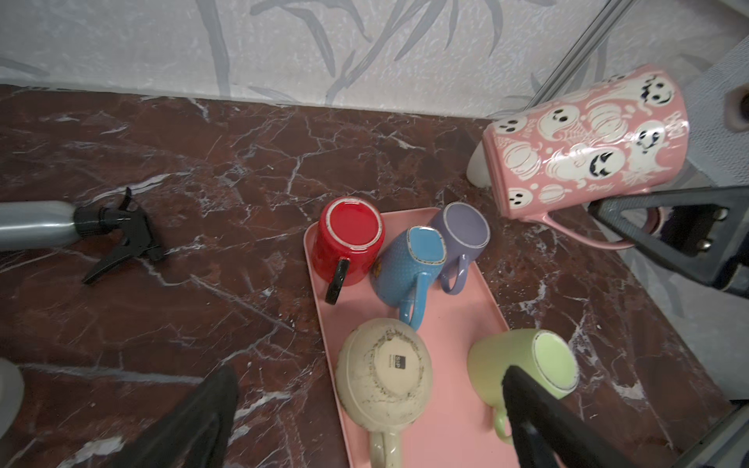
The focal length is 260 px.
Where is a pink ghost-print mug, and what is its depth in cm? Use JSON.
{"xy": [599, 143], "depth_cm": 18.9}
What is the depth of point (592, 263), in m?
0.548
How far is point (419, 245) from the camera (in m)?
0.308
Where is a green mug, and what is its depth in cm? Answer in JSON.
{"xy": [534, 350], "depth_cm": 28.1}
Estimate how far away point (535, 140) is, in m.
0.202
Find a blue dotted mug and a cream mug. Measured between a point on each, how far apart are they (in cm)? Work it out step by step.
Blue dotted mug: at (407, 268), depth: about 30.8 cm
Cream mug: at (383, 367), depth: about 24.4 cm
Gap across the image: about 8.3 cm
Depth gap = 30.8 - 24.4 = 6.4 cm
Straight-line distance = sqrt(gap across the image^2 + depth gap^2) = sqrt(8.3^2 + 6.4^2) = 10.5 cm
